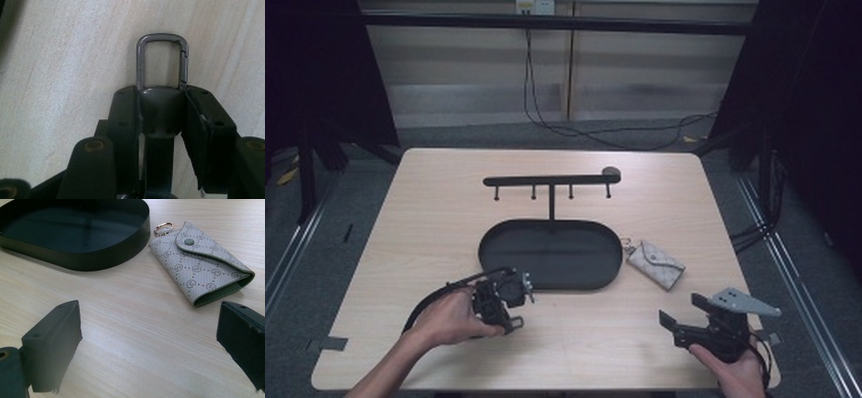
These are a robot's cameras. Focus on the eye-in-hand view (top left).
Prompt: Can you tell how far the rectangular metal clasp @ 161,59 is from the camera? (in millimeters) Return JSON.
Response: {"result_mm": 105}

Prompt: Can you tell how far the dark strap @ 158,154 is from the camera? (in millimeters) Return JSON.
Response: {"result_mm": 91}

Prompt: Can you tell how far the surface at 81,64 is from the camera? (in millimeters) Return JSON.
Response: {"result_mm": 107}

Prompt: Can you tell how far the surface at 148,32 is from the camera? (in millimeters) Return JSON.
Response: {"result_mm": 104}

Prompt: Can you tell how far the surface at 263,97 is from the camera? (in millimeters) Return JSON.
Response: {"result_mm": 110}

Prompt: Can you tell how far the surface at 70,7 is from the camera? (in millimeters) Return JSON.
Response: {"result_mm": 102}

